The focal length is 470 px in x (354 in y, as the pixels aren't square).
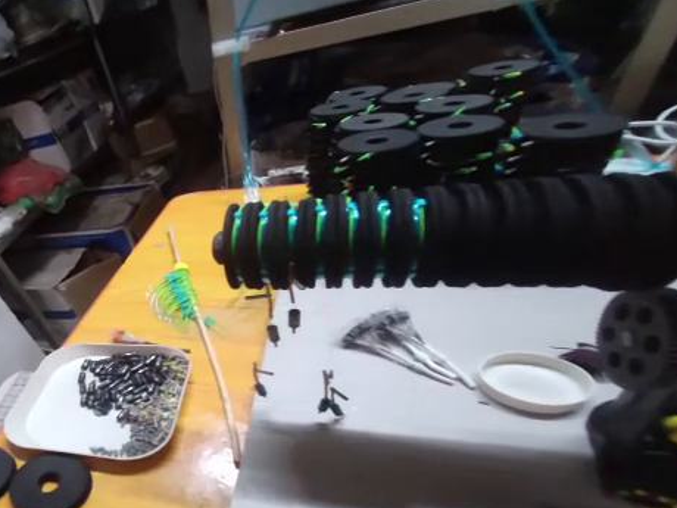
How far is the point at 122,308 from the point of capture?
0.450 metres

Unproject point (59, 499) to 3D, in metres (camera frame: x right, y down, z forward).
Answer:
(-0.160, 0.207, 0.238)

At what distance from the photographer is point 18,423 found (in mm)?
295

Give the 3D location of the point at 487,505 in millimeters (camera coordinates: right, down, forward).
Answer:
(74, 172, 279)

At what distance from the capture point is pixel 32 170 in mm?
1084

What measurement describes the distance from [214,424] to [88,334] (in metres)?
0.178

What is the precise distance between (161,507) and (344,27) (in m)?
0.715

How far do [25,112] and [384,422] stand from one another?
1.323 metres

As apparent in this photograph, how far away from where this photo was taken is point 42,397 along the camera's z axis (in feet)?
1.053

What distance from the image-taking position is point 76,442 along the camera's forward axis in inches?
11.27

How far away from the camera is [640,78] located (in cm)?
74.8

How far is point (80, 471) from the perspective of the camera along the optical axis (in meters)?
0.258

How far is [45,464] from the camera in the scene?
0.255 m

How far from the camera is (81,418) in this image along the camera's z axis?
0.306 meters

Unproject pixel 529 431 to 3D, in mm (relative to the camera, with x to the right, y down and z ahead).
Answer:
(103, 138, 331)

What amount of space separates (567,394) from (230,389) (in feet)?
0.653
